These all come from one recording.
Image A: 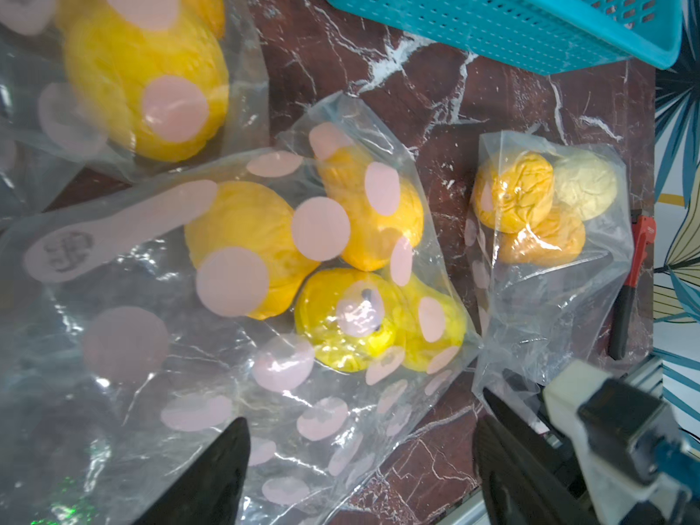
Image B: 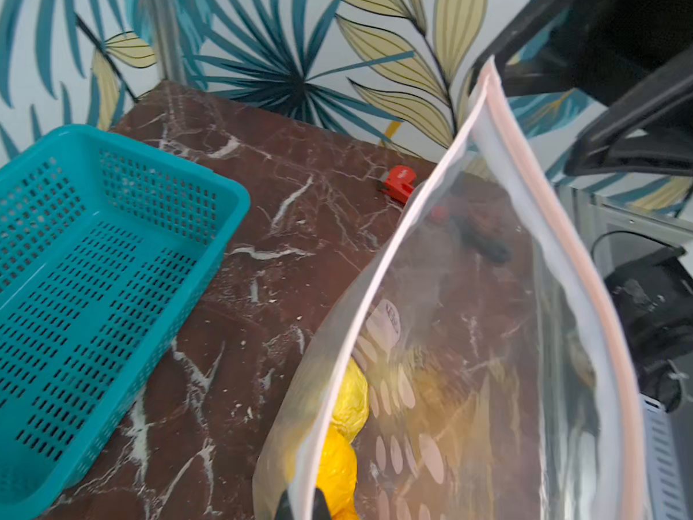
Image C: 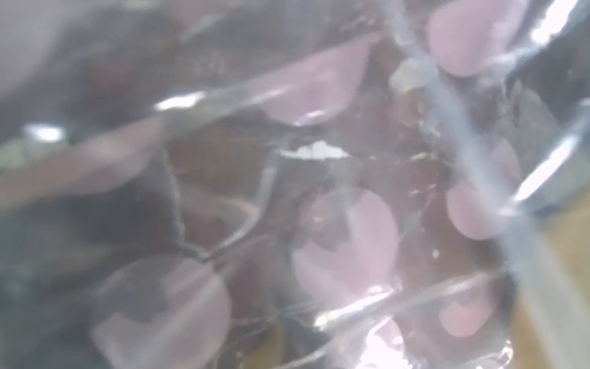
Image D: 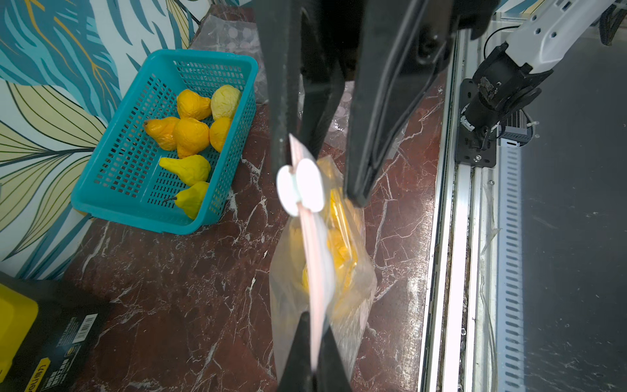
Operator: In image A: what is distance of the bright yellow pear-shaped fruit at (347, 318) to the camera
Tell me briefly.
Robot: Looks like 0.137 m.
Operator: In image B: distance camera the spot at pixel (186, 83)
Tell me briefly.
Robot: Roughly 0.776 m from the viewpoint.
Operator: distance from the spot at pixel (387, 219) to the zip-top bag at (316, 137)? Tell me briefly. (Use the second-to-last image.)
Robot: About 0.029 m, straight-line.
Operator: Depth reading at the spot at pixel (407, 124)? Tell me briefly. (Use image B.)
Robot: Roughly 0.720 m from the viewpoint.
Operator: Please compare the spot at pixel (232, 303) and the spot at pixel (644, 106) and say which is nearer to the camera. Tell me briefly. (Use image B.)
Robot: That's the spot at pixel (644, 106).
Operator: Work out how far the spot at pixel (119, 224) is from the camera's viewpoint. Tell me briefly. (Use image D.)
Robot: Roughly 0.479 m from the viewpoint.
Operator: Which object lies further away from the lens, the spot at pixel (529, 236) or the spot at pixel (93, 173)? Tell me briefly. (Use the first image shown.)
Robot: It would be the spot at pixel (529, 236).
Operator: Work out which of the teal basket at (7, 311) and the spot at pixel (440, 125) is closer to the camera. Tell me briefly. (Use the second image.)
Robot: The teal basket at (7, 311), it seems.
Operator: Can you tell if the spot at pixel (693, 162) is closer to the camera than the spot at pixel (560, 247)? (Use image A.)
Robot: No
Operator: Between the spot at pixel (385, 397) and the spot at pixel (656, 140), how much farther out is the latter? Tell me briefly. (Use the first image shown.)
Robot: It's 0.334 m deeper.
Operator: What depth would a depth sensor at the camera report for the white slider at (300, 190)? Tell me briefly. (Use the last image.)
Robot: I'd estimate 0.075 m.
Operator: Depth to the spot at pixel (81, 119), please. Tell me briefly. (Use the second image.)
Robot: Around 0.581 m.
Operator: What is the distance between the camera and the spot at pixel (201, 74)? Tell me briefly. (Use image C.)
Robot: Around 0.066 m.
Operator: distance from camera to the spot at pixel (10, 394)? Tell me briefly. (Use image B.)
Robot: Roughly 0.349 m.
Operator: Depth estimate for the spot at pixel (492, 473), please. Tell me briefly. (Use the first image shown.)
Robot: That's 0.082 m.
